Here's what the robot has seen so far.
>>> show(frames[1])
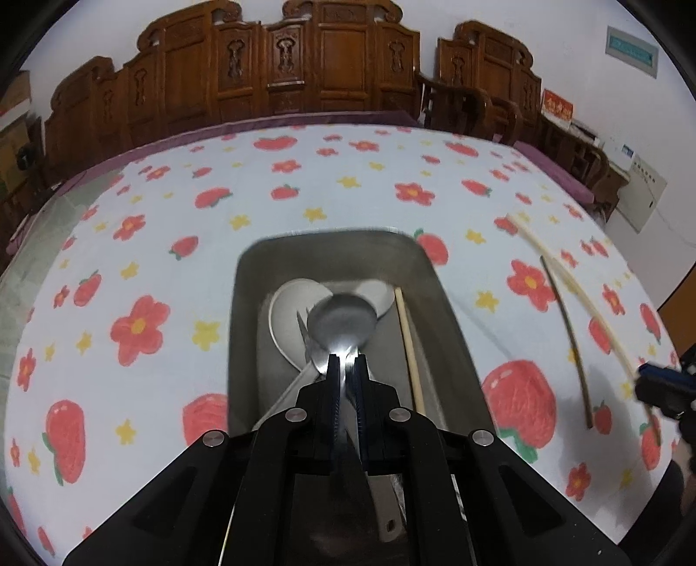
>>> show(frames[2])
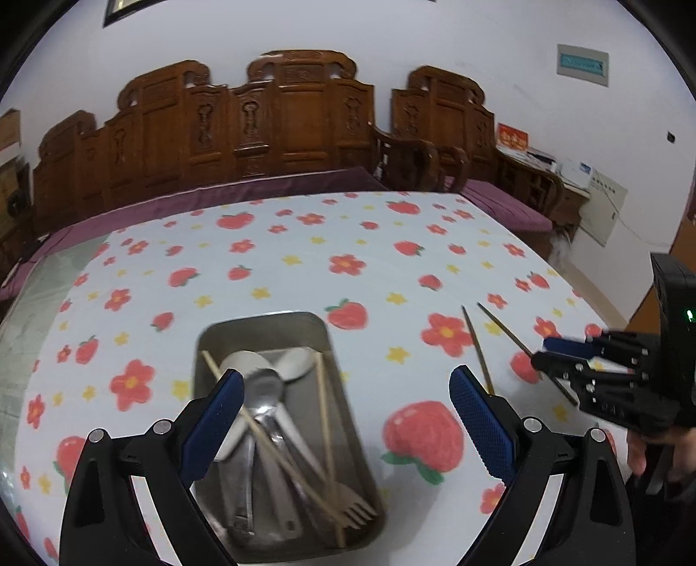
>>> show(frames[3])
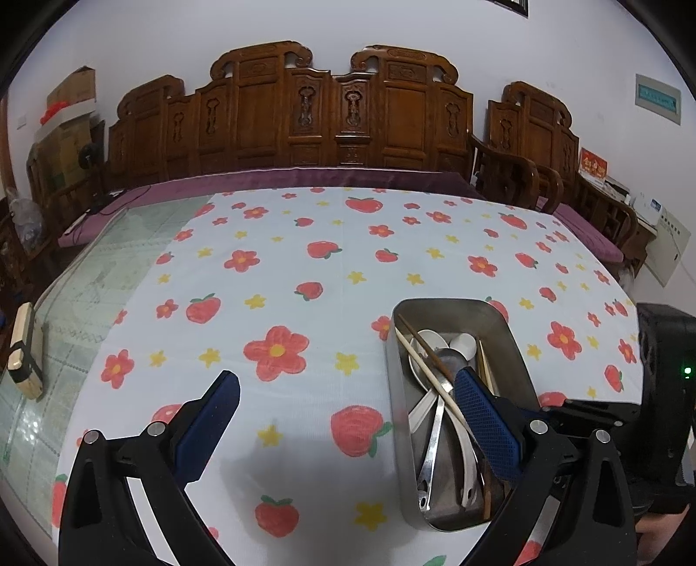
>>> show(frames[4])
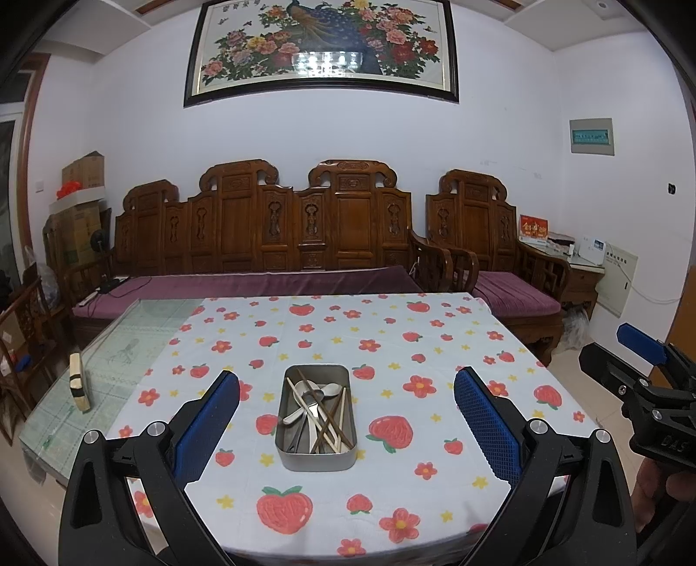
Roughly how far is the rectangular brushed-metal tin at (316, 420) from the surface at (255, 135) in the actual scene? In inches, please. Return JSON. {"result_in": 62.9}
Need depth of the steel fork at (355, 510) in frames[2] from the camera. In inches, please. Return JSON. {"result_in": 6.1}
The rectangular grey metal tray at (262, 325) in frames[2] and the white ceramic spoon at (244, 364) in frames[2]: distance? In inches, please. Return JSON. {"result_in": 1.6}
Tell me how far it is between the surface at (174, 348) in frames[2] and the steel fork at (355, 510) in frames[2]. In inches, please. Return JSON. {"result_in": 10.2}
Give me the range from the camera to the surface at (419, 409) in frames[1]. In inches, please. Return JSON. {"result_in": 5.9}
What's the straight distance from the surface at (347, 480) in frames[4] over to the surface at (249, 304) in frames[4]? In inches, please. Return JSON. {"result_in": 26.8}
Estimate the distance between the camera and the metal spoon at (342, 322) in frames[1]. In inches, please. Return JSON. {"result_in": 5.5}
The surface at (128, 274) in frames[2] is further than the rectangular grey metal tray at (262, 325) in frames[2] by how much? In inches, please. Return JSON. {"result_in": 4.6}
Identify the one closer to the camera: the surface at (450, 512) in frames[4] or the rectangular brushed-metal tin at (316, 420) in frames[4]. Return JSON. {"result": "surface at (450, 512) in frames[4]"}
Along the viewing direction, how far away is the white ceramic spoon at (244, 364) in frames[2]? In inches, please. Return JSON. {"result_in": 9.1}
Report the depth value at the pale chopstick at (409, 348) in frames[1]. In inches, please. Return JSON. {"result_in": 7.1}
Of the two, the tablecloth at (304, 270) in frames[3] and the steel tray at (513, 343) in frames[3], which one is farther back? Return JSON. {"result": "tablecloth"}
